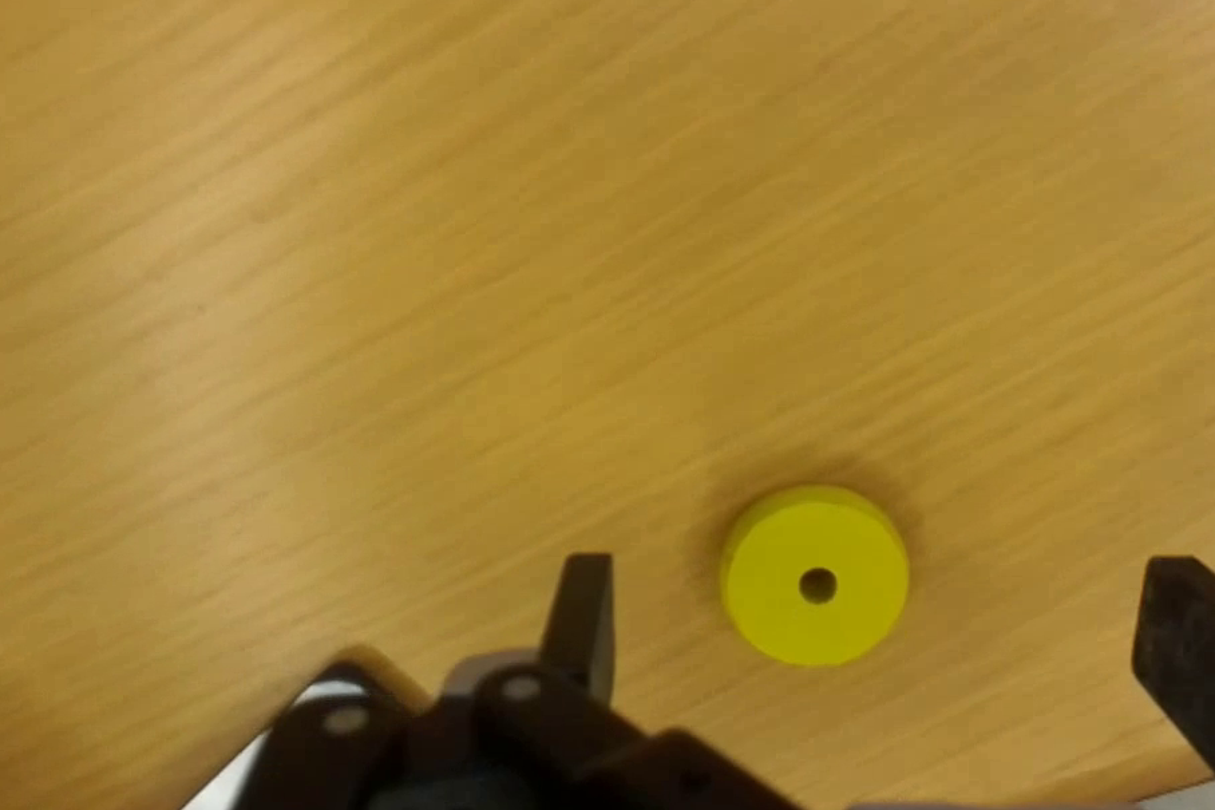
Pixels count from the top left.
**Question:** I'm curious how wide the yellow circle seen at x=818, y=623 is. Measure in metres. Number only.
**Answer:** 0.036

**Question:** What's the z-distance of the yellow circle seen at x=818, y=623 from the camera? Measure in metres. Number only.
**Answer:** 0.189

